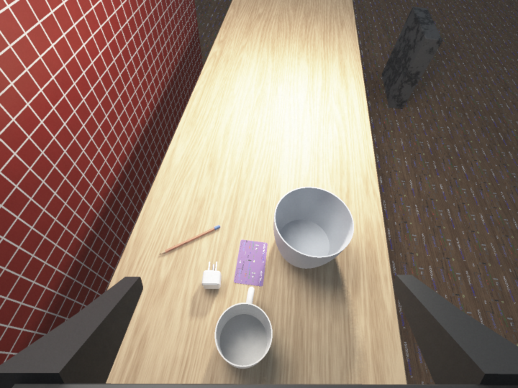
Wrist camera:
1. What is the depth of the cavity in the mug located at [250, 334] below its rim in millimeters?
77 mm.
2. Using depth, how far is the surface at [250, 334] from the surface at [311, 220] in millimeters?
247 mm.
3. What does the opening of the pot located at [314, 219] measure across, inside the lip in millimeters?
133 mm.
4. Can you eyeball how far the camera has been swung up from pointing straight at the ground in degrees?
34°.
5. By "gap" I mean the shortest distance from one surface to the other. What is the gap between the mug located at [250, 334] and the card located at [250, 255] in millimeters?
32 mm.
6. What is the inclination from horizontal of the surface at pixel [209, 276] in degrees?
0°.
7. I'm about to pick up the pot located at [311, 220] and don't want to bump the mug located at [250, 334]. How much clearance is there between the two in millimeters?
79 mm.
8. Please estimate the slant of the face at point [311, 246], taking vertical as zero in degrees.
90°.
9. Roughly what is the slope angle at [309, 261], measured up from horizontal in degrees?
85°.
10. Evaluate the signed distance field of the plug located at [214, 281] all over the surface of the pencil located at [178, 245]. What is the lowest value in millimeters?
63 mm.
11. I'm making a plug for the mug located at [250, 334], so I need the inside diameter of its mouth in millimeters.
77 mm.
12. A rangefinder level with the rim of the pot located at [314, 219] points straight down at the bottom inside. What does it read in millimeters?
96 mm.
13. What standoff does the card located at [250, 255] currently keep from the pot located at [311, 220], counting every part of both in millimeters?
19 mm.
